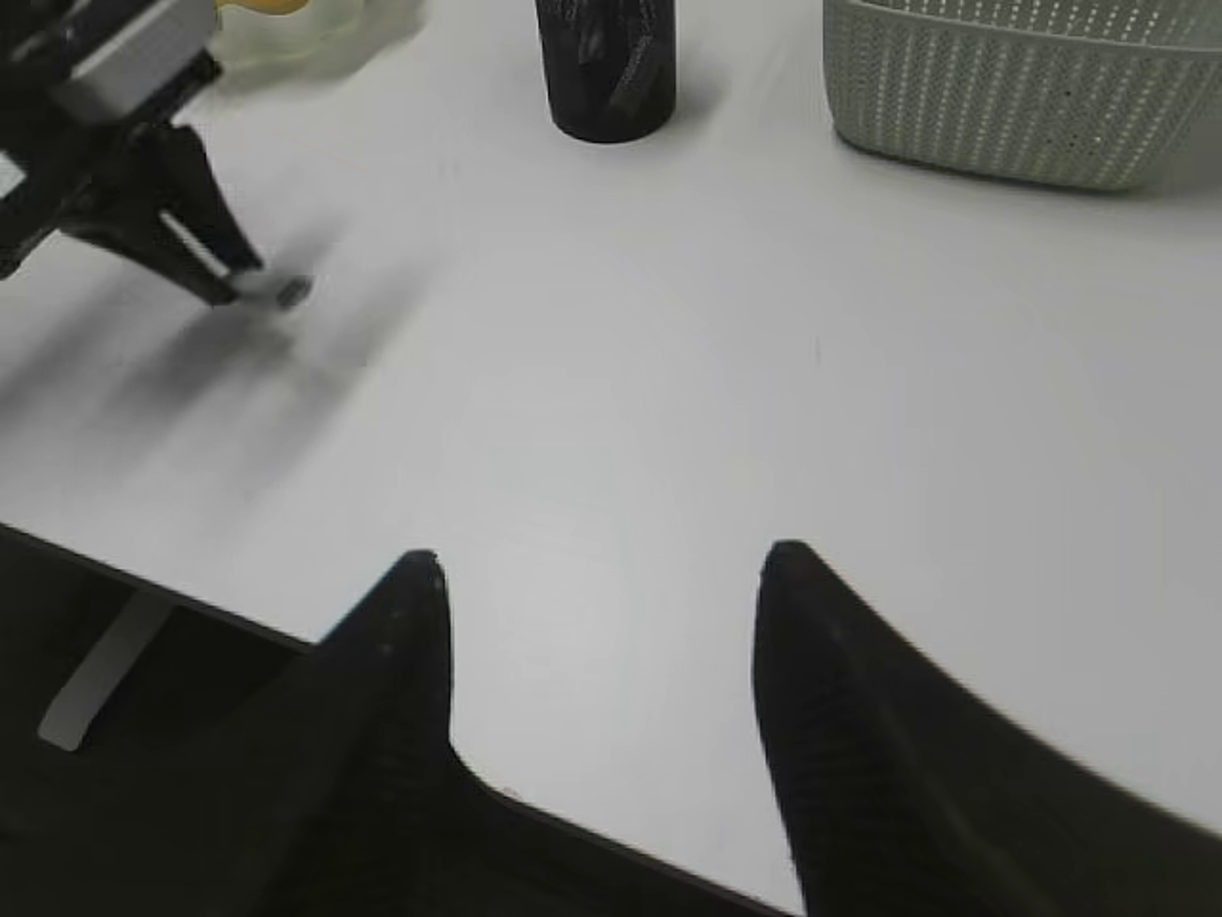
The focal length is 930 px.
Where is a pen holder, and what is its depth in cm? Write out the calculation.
Pixel: (608, 69)
Edge pixels: (545, 72), (674, 72)
Span in pixels = 674 - 545 = 129 px
Actual span: about 7.1 cm
Depth = focal length * actual span / span in pixels = 930 * 7.1 / 129 = 51.2 cm
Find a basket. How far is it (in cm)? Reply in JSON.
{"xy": [1033, 85], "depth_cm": 42.7}
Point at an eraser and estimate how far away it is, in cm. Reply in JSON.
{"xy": [270, 291], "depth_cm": 47.8}
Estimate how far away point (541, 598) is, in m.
0.36
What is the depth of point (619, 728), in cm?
33.0
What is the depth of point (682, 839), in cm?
30.7
